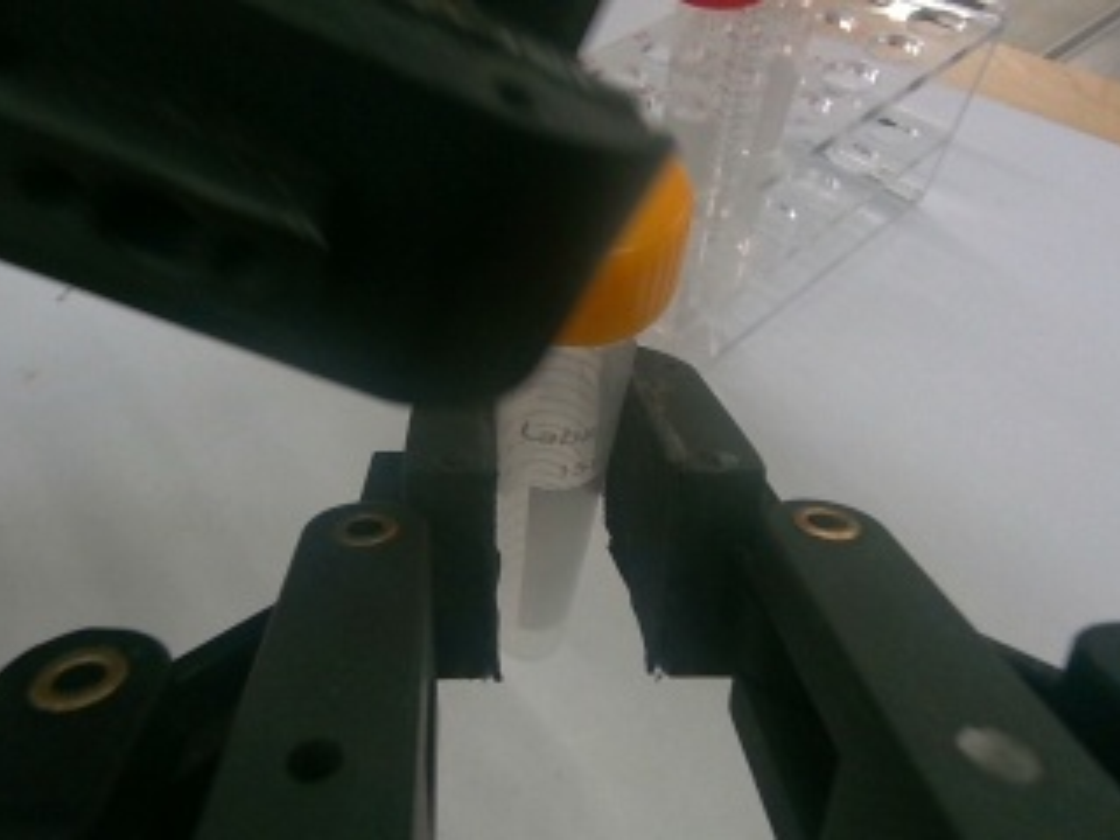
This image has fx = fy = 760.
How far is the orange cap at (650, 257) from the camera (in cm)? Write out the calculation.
True span: about 1.6 cm
Edges: (597, 343), (691, 195)
Span in the image = sqrt((691 - 597)^2 + (343 - 195)^2) = 175 px
Distance from the camera = focal length * true span / span in the image = 760 * 1.6 / 175 = 6.9 cm
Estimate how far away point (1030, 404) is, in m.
0.233
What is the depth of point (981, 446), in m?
0.224
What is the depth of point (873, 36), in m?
0.239
